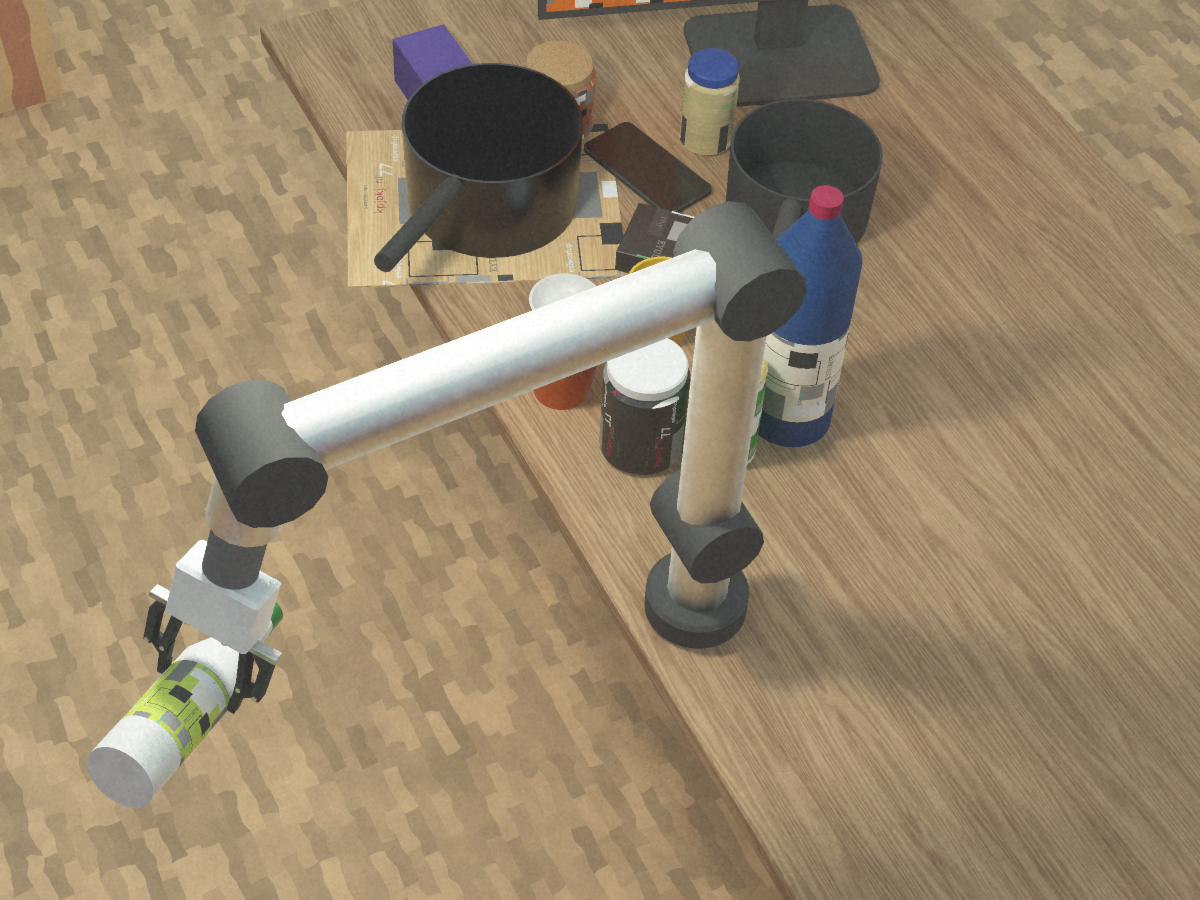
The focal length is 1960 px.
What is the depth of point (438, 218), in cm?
216.8
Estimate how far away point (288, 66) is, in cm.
238.9
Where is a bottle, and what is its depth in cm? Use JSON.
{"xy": [167, 722], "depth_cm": 155.5}
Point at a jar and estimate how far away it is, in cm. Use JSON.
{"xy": [645, 408], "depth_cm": 191.5}
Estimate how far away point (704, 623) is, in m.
1.84
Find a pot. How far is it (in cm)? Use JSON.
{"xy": [803, 162], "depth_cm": 230.7}
